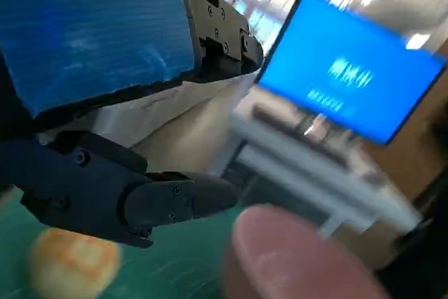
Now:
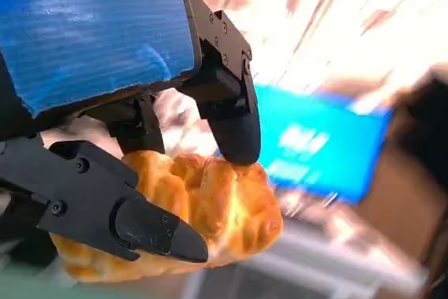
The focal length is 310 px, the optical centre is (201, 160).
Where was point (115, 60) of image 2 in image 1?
on the gripper
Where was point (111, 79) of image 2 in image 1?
on the gripper
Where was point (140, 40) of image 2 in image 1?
on the gripper
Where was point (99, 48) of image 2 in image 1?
on the gripper
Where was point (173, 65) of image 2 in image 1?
on the gripper
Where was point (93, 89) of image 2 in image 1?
on the gripper
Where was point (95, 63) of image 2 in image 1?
on the gripper
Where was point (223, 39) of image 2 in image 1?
on the gripper
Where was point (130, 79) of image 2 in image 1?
on the gripper
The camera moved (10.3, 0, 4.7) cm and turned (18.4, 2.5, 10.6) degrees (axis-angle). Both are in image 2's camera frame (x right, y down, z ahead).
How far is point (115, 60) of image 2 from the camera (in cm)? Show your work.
Same point in image 1: it moves with the camera, so can't triangulate
Estimated depth ≈ 6.1 cm
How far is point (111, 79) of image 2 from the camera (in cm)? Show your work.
Same point in image 1: it moves with the camera, so can't triangulate
Estimated depth ≈ 6.1 cm
